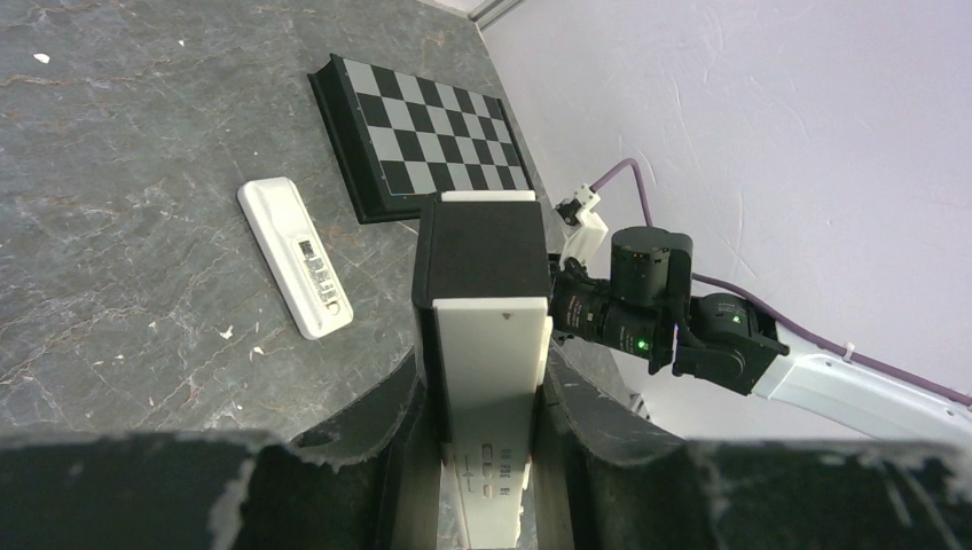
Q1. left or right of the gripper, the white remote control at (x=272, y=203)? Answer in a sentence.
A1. Pretty sure it's left.

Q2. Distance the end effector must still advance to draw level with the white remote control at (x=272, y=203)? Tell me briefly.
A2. 20.7 cm from the fingertips.

